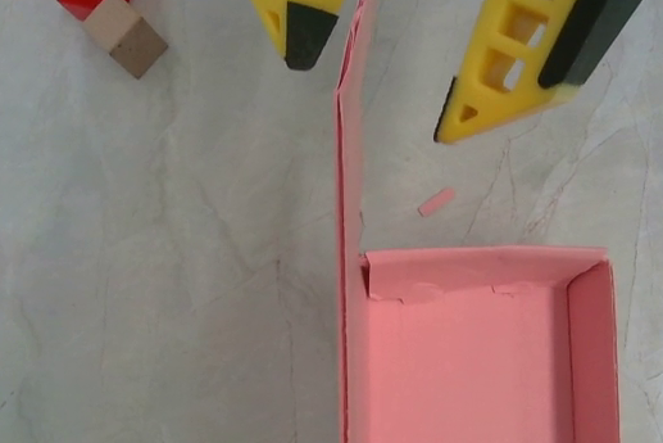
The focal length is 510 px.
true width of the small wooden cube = 3 cm
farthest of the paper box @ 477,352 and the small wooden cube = the small wooden cube
